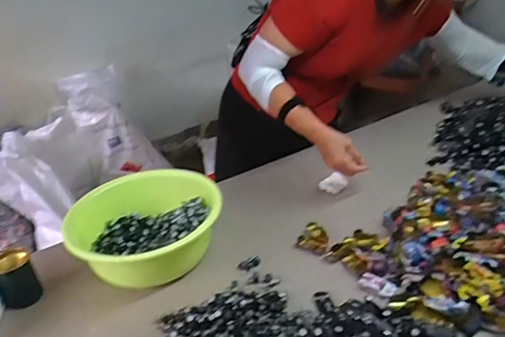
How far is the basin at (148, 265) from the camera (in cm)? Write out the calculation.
Opposite edges: (61, 229), (212, 228)
True span: about 33.1 cm
Span in pixels = sqrt((212 - 61)^2 + (229 - 228)^2) = 151 px
Focal length: about 460 px
Distance = focal length * true span / span in pixels = 460 * 33.1 / 151 = 100.8 cm
